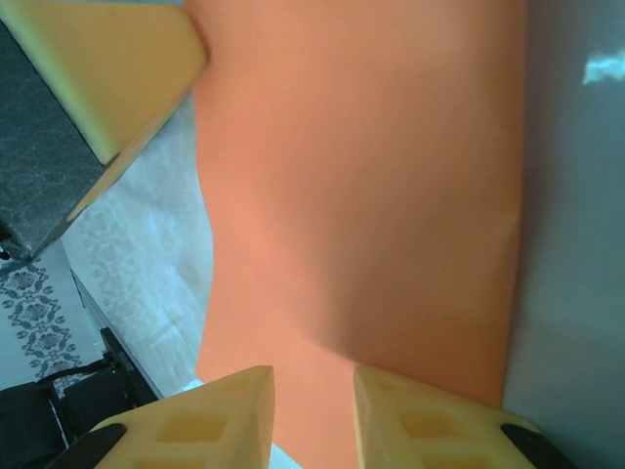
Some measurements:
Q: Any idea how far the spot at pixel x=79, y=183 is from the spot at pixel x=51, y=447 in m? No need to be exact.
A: My estimate is 0.39m.
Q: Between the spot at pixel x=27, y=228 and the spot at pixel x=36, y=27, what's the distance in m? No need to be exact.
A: Estimated: 0.04m.
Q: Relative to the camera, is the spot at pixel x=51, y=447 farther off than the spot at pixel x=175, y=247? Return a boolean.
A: True
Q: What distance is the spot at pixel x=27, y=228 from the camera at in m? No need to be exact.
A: 0.08m from the camera.
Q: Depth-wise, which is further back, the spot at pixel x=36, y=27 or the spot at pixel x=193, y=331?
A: The spot at pixel x=193, y=331 lies farther out.
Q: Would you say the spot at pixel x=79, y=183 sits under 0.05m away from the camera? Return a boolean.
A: False
